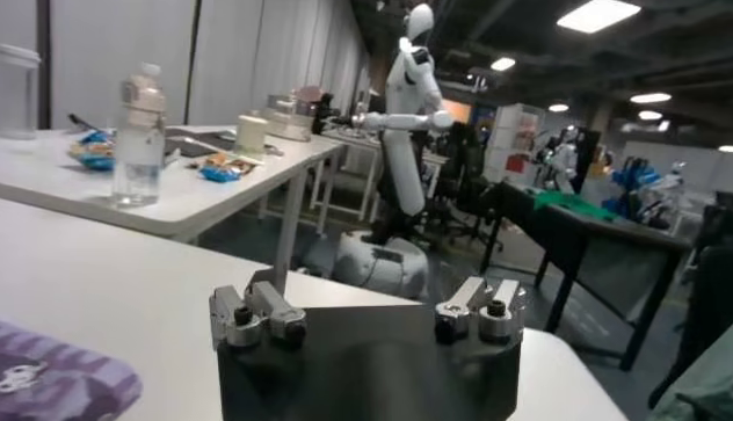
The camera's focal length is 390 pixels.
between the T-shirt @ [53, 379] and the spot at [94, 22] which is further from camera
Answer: The farther one is the spot at [94, 22].
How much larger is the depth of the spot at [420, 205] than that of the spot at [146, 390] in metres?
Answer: About 1.92 meters further away.
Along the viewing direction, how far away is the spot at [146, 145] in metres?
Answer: Maybe 0.62 meters.
